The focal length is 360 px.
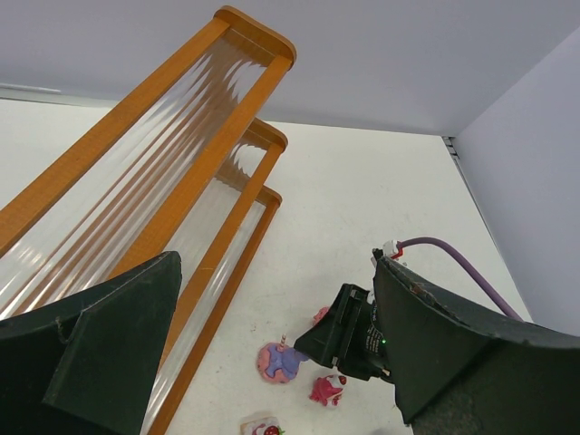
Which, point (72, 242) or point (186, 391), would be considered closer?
point (72, 242)

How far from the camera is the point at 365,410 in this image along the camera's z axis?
558 millimetres

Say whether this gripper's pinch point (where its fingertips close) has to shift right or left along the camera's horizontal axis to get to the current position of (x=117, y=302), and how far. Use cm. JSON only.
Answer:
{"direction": "left", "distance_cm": 4.1}

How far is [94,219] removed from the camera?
10.94 inches

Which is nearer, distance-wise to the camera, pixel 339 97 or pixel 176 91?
pixel 176 91

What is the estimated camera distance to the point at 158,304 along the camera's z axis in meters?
0.125

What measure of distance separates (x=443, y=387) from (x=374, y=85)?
800 millimetres

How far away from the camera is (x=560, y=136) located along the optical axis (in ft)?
2.554

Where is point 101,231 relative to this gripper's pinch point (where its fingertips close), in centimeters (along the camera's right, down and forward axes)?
(-14.0, -0.9, 12.7)

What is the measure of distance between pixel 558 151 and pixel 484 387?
929mm

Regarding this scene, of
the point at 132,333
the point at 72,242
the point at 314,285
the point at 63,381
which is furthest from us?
the point at 314,285

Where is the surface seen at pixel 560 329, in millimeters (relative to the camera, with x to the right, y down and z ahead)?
(595, 235, 768)

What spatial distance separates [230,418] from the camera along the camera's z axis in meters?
0.487

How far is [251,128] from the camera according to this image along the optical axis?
0.543 m

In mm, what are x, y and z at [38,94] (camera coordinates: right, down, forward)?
(-441, -224, 621)

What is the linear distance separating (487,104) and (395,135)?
256mm

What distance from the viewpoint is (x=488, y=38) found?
0.732 metres

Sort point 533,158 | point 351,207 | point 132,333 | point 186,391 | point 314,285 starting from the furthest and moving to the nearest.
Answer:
point 533,158, point 351,207, point 314,285, point 186,391, point 132,333

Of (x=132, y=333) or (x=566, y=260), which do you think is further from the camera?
(x=566, y=260)

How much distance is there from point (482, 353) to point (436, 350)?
0.022m

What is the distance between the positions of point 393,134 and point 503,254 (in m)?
0.410

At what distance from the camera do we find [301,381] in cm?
54.5

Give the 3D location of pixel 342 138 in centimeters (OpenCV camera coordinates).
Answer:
(12.9, -19.9, 84.9)

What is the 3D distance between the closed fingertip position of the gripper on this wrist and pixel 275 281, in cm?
46.8

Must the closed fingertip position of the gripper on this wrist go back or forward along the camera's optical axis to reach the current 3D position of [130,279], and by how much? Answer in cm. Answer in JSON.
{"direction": "back", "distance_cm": 4.1}

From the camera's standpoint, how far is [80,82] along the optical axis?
2.075 feet

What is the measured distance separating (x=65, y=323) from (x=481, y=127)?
3.595 feet
